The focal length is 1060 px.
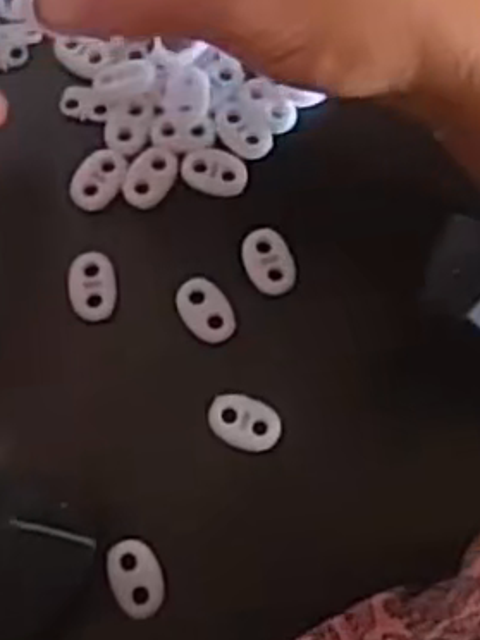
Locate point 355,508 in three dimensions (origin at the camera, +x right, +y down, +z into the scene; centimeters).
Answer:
(4.1, 6.6, 39.1)

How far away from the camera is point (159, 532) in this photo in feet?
1.236

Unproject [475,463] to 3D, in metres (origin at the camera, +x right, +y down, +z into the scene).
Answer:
(0.084, 0.050, 0.389)

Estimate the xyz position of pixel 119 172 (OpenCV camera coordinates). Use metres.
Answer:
(-0.041, -0.050, 0.357)

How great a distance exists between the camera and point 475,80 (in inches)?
10.14

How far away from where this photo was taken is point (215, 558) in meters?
0.380

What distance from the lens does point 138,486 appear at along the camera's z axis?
1.232 feet

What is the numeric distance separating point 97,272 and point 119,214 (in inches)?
0.98

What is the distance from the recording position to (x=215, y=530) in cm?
38.0

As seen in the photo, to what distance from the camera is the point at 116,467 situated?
37.2 cm

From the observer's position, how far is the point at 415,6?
0.251 m

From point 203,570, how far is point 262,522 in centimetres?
2.6

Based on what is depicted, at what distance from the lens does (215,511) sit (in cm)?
38.0

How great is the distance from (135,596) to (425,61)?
180 millimetres

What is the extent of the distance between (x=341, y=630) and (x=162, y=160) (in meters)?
0.158

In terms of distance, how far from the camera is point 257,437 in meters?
0.340
